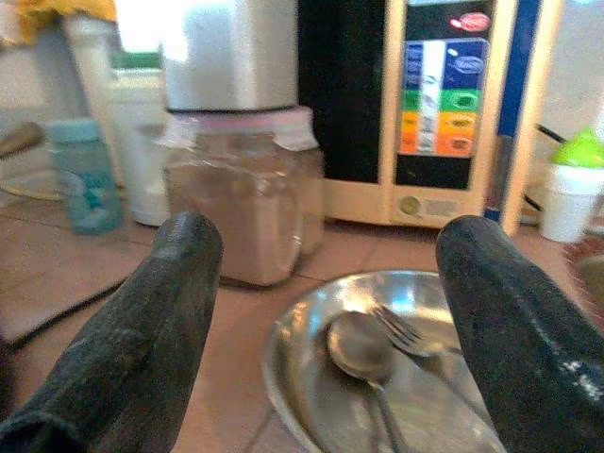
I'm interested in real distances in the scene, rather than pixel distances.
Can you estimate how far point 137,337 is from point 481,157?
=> 34.3 centimeters
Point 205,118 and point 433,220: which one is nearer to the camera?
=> point 205,118
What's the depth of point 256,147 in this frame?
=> 27.9 centimeters
